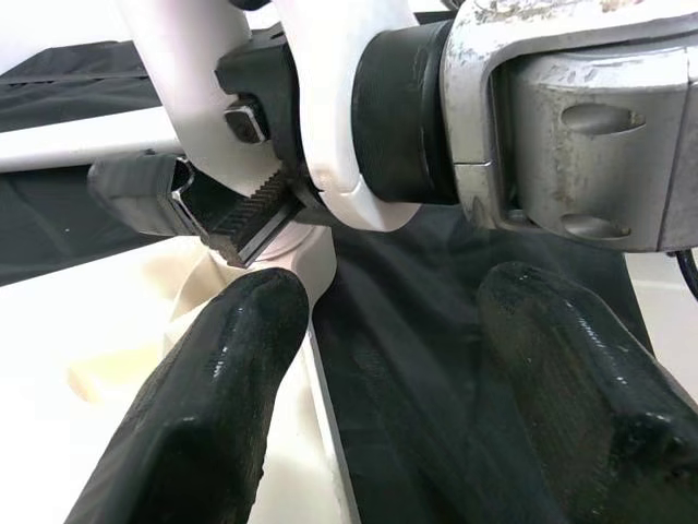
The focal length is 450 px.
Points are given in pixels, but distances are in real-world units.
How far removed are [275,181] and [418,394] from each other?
0.343ft

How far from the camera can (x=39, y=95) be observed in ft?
1.35

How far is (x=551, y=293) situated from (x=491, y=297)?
17 millimetres

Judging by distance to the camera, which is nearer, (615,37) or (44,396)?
(615,37)

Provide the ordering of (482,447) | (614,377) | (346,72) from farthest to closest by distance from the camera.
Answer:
1. (482,447)
2. (346,72)
3. (614,377)

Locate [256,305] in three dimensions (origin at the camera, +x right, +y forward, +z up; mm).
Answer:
(-17, 79, -8)

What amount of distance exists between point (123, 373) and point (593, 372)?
0.18 m

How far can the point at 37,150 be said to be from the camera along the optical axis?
29.6cm

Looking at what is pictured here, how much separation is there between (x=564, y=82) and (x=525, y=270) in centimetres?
3.5

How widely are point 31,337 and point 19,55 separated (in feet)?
1.53

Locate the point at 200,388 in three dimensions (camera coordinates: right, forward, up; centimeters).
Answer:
(-2.1, 6.0, -1.8)

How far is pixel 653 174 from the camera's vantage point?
7.0cm

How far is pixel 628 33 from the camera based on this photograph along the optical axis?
64 millimetres

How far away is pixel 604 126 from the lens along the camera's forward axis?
0.224ft

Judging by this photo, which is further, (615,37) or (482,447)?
(482,447)

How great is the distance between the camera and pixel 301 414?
0.17 m

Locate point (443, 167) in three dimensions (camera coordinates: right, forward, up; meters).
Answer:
(0.019, 0.092, 0.019)

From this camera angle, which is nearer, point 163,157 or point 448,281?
point 163,157

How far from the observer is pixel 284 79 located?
10.0cm

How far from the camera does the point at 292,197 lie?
0.12 m

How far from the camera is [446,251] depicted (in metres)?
0.22

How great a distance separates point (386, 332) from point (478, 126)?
12.9cm

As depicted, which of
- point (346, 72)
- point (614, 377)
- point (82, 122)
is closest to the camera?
point (614, 377)
